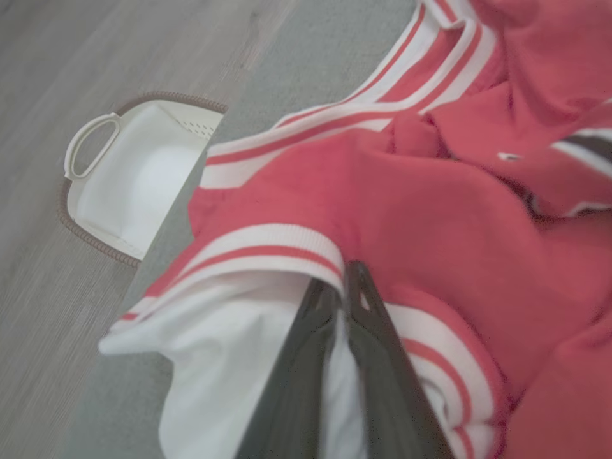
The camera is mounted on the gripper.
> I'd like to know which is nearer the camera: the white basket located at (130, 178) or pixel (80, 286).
white basket located at (130, 178)
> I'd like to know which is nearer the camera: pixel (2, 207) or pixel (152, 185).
pixel (152, 185)
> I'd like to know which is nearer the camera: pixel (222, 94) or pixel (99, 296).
pixel (99, 296)
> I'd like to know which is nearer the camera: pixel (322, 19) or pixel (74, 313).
pixel (322, 19)
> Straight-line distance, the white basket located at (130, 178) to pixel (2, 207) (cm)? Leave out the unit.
42.8
